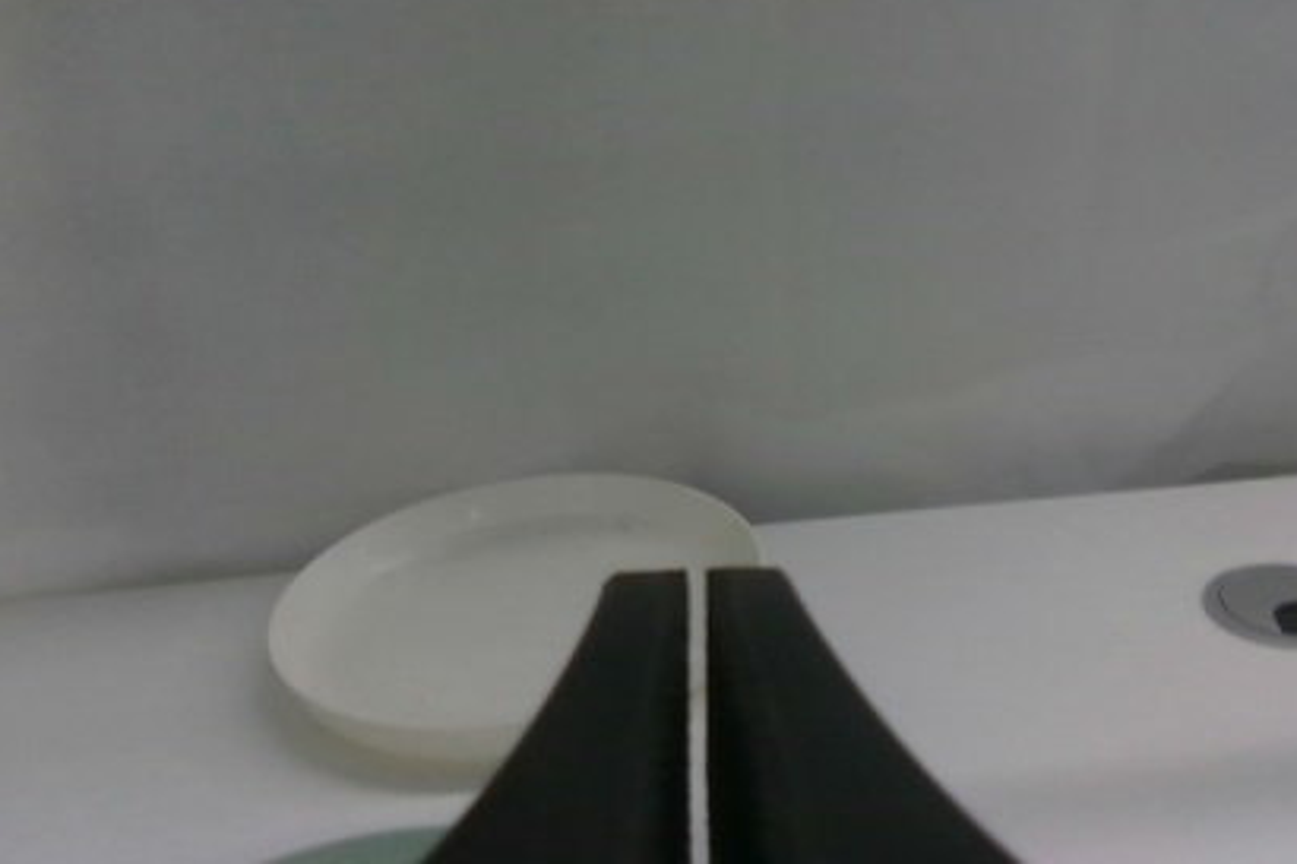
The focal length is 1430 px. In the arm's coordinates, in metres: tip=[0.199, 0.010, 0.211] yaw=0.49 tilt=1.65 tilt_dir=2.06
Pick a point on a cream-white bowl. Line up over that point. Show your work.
Cream-white bowl: at (476, 612)
Spot straight below the gripper: below the image
Error right in the image ≈ -0.093 m
Error up in the image ≈ 0.393 m
Image right, in the arm's axes = (cos(yaw), sin(yaw)) = (cos(0.49), sin(0.49)) = (0.882, 0.471)
Image up, in the arm's axes = (-sin(yaw), cos(yaw)) = (-0.471, 0.882)
Move = error right × image right + error up × image up = -0.093 × (0.882, 0.471) + 0.393 × (-0.471, 0.882) = (-0.267, 0.303) m
Target = tip + move = (0.199, 0.010) + (-0.267, 0.303) = (-0.068, 0.313) m
Length of the move = √((-0.267)² + 0.303²) = 0.404 m
Lined up before moving (within 0.02 m)? 0.404 ≥ 0.02, so no
